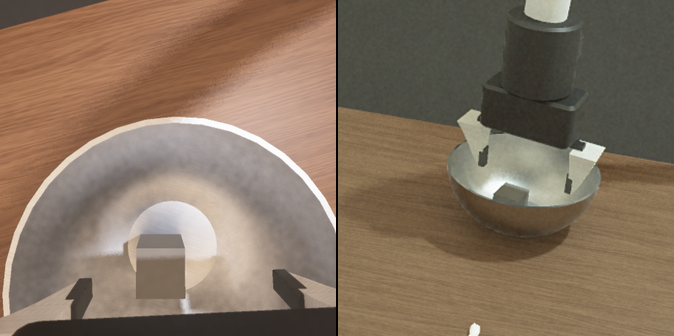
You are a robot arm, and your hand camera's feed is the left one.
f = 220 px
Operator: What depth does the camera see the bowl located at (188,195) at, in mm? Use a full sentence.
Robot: The distance between the lens and the bowl located at (188,195) is 174 millimetres.
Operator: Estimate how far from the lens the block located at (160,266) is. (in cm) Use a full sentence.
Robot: The distance between the lens and the block located at (160,266) is 14.4 centimetres.
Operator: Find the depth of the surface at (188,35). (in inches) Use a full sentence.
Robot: The distance from the camera to the surface at (188,35) is 7.1 inches.
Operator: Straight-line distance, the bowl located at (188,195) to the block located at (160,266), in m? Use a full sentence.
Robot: Measured point to point, the bowl located at (188,195) and the block located at (160,266) are 0.055 metres apart.
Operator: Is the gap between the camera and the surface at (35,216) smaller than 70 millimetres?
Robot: nope
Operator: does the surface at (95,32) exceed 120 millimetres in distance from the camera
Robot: yep
